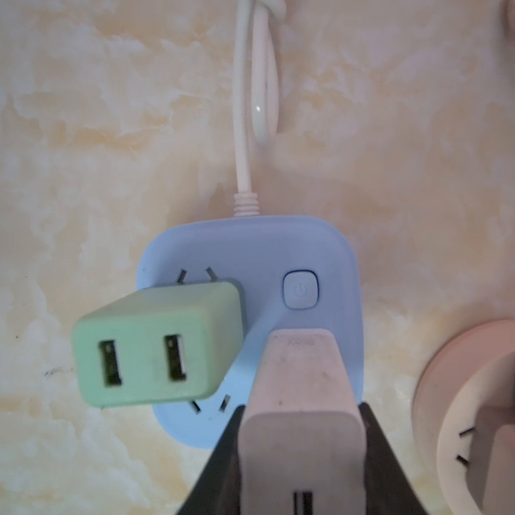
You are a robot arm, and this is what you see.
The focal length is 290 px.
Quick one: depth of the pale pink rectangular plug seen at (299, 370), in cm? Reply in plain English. The range from the camera to the pale pink rectangular plug seen at (299, 370) is 9.0 cm.
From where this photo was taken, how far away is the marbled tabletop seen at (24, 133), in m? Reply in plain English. The marbled tabletop seen at (24, 133) is at a depth of 0.146 m.
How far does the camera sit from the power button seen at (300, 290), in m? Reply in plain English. The power button seen at (300, 290) is at a depth of 0.123 m.
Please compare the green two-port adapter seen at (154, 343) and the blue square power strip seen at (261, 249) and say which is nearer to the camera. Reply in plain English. Measured from the camera, the closer of the green two-port adapter seen at (154, 343) and the blue square power strip seen at (261, 249) is the green two-port adapter.
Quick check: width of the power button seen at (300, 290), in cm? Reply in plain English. The power button seen at (300, 290) is roughly 1.5 cm across.
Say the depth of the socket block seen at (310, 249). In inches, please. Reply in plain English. The estimated depth of the socket block seen at (310, 249) from the camera is 4.8 in.
